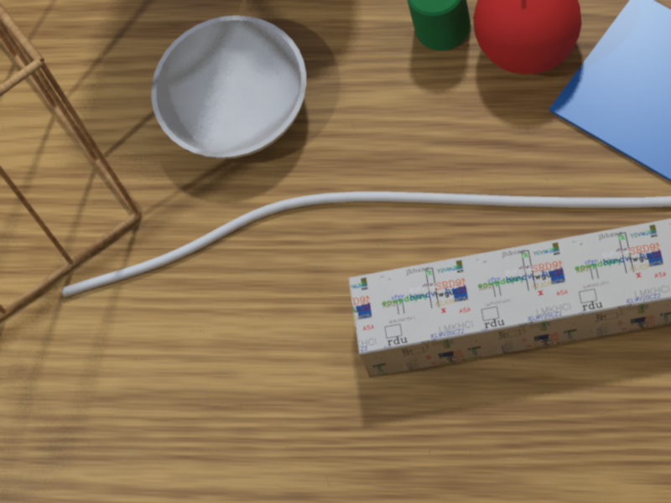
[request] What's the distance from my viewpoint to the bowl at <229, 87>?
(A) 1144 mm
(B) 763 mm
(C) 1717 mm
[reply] (A)
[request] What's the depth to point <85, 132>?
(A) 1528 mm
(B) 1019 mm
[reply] (B)
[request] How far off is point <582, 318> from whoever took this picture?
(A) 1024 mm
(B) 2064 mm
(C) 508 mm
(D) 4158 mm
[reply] (A)
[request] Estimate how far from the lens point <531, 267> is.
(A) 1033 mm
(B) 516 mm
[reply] (A)
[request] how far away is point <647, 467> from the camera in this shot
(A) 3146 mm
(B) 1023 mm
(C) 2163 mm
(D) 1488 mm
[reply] (B)
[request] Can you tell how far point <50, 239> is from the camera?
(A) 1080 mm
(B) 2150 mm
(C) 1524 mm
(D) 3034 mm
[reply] (A)
